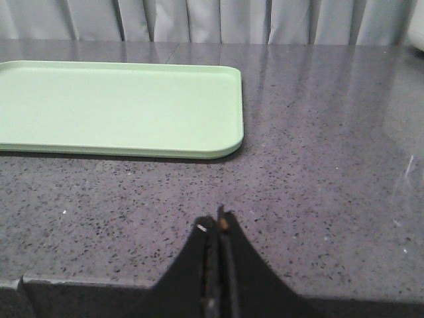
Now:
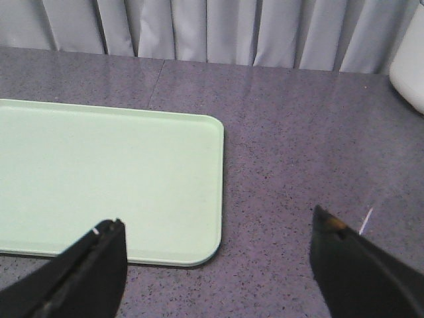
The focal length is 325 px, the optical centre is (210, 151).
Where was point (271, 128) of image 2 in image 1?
[290, 77]
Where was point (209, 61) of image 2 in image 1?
[223, 42]
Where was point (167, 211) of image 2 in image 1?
[184, 126]
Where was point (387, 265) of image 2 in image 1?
on the gripper
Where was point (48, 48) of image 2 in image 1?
[68, 38]
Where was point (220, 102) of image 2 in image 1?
[236, 64]
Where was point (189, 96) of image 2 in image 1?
[205, 61]
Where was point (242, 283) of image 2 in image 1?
[270, 173]
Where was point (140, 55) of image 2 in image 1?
[155, 40]
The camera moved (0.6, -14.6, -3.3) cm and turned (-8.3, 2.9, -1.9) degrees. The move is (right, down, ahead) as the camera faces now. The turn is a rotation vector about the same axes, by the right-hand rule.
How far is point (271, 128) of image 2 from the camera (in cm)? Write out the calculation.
In image 1: (290, 77)
Lens distortion: small
Corrected for the turn = (290, 77) rotated by (8.3, -2.9, 1.9) degrees = (279, 29)
Parallax in y = 29 - 128 = -99 px
Pixels from centre = 29 - 151 = -122 px
Depth = (focal length · move down - pixels from centre · move ahead) / parallax = (325 · (-14.6) - (-122) · (-3.3)) / (-99) = (-4745 - 402.6) / (-99) = -5147.6 / (-99) = 52.0 cm
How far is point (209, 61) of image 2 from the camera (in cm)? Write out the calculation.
In image 1: (223, 42)
Lens distortion: small
Corrected for the turn = (223, 42) rotated by (8.3, -2.9, 1.9) degrees = (211, -13)
Parallax in y = -13 - 61 = -74 px
Pixels from centre = -13 - 151 = -164 px
Depth = (focal length · move down - pixels from centre · move ahead) / parallax = (325 · (-14.6) - (-164) · (-3.3)) / (-74) = (-4745 - 541.2) / (-74) = -5286.2 / (-74) = 71.4 cm
